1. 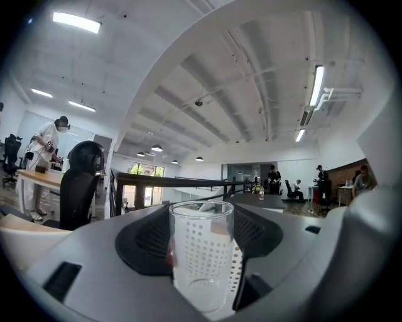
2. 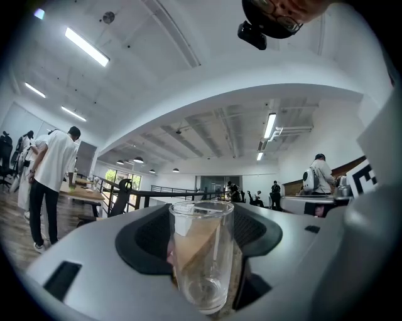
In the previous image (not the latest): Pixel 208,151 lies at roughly 7.47 m from the camera.
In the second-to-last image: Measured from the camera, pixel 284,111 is 2.63 m away.
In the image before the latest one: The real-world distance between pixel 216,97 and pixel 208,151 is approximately 4.89 m.
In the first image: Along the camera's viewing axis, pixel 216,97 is 2.80 m out.
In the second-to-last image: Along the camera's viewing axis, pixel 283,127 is 3.53 m out.
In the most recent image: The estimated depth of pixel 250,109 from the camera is 2.64 m.
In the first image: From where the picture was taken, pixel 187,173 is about 7.64 m away.
